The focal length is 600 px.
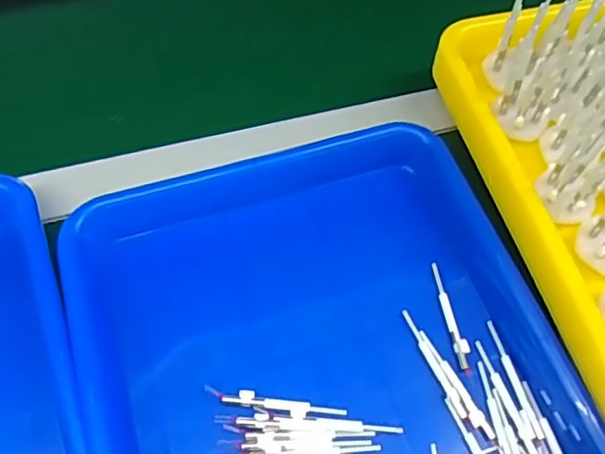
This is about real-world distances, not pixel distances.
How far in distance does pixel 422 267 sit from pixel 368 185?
0.064 metres

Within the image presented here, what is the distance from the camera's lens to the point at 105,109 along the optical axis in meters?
0.850

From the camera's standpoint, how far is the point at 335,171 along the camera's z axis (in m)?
0.391

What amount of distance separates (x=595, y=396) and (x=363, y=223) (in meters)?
0.165

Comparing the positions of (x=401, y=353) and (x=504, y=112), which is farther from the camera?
(x=504, y=112)

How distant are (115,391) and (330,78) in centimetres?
66.5

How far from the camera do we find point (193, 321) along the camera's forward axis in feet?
1.162

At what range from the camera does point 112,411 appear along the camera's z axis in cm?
31.4

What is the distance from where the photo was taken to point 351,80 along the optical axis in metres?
0.891

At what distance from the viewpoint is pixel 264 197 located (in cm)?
38.7

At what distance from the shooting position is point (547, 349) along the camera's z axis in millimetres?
324

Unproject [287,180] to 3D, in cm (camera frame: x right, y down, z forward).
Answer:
(-1.0, -3.0, 39.0)

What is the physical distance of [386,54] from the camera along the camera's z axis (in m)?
0.861

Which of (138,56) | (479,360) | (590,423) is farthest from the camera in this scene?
(138,56)

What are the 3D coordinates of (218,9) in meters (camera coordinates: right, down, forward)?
(-0.119, -0.308, 0.856)

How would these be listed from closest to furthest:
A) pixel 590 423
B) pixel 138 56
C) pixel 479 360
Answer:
pixel 590 423, pixel 479 360, pixel 138 56

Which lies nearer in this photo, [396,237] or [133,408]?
[133,408]

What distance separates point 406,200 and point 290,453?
0.170 metres

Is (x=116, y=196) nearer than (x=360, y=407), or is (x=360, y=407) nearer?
(x=360, y=407)

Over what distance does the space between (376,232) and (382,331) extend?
65 millimetres

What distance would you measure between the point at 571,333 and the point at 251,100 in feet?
2.261

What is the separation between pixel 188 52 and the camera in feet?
2.897

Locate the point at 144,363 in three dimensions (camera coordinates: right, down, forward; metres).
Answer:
(-0.087, 0.076, 0.337)
